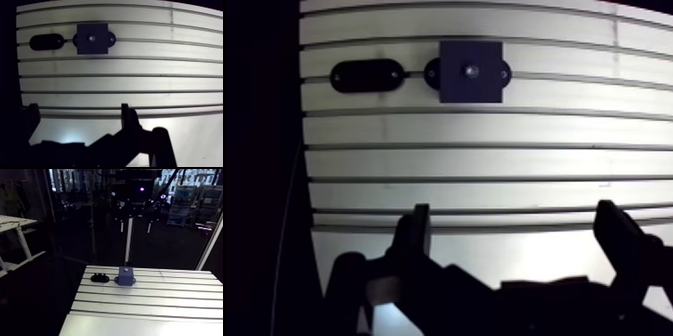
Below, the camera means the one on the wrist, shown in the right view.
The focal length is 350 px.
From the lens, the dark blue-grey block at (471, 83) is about 39.5 cm away.
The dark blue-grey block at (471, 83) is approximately 7.1 cm in width.
